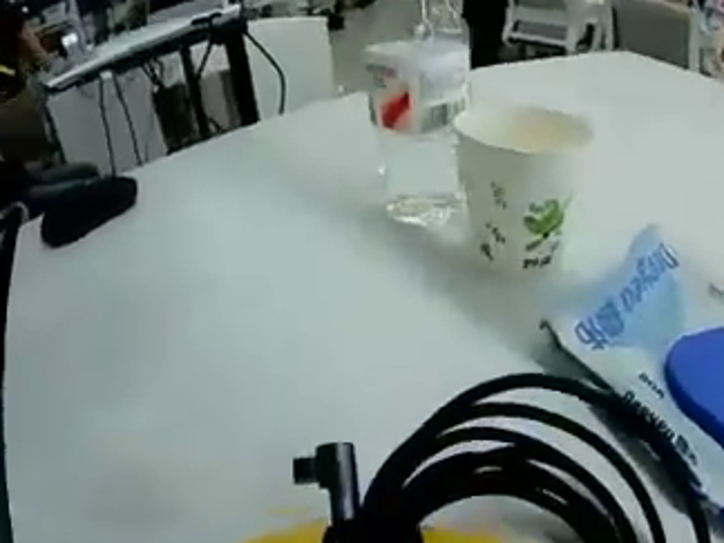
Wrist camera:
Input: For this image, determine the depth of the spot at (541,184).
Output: 8.0 inches
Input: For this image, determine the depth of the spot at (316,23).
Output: 72.0 inches
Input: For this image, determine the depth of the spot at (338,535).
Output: 3.9 inches
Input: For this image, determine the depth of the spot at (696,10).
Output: 56.3 inches
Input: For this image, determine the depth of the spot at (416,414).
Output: 7.2 inches
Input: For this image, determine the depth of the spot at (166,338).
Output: 9.4 inches
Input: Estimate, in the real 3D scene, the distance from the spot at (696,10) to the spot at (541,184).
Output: 84.3 inches
